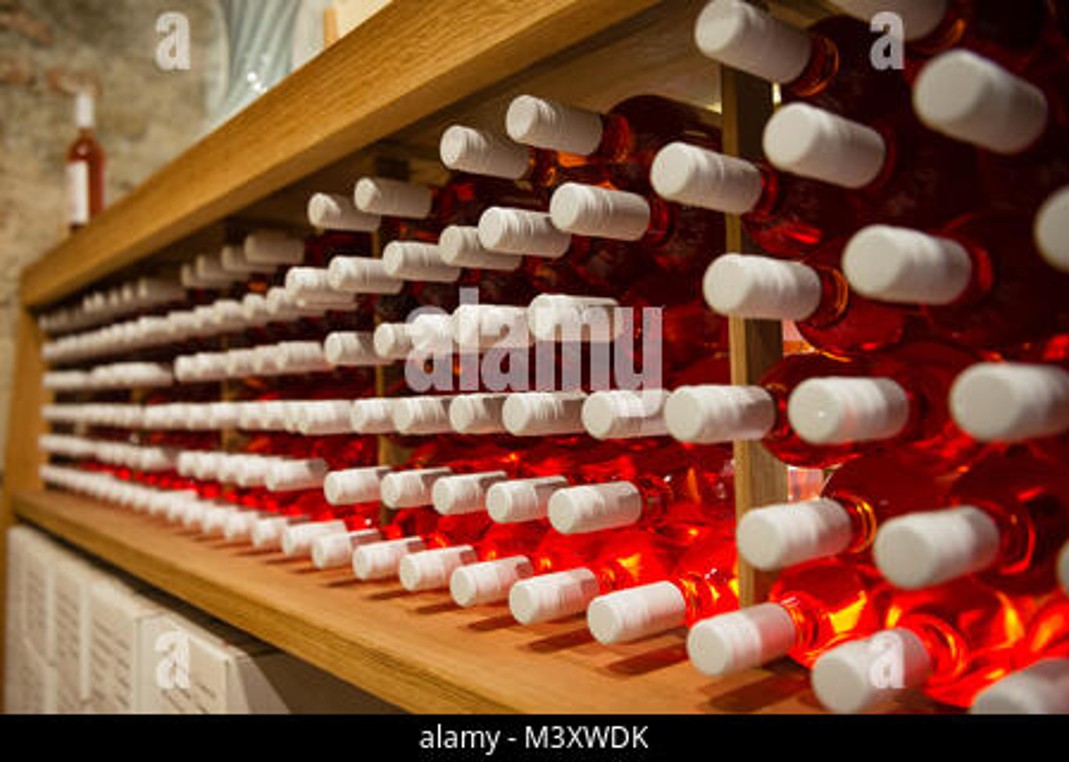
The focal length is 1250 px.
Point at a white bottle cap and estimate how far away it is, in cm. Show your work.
Pixel: (979, 103)
Opposite edges: (917, 79), (1046, 127)
Size in the image = √((1046 - 917)² + (127 - 79)²) = 138 px
Physical size ≈ 5.3 cm
Distance = focal length · physical size / size in the image = 1250 · 5.3 / 138 = 48.0 cm
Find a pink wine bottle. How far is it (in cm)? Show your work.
Pixel: (839, 513)
Opposite edges: (739, 551), (944, 479)
Size in the image = √((944 - 739)² + (551 - 479)²) = 217 px
Physical size ≈ 9.9 cm
Distance = focal length · physical size / size in the image = 1250 · 9.9 / 217 = 57.0 cm
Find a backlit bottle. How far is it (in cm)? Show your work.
Pixel: (927, 648)
Opposite edges: (815, 689), (1032, 610)
Size in the image = √((1032 - 815)² + (689 - 610)²) = 231 px
Physical size ≈ 10.1 cm
Distance = focal length · physical size / size in the image = 1250 · 10.1 / 231 = 54.7 cm
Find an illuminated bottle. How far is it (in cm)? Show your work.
Pixel: (877, 165)
Opposite edges: (765, 129), (977, 196)
Size in the image = √((977 - 765)² + (196 - 129)²) = 222 px
Physical size ≈ 9.9 cm
Distance = focal length · physical size / size in the image = 1250 · 9.9 / 222 = 55.7 cm
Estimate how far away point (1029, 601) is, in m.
0.537
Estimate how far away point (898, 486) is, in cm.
58.9
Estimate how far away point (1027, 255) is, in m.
0.528
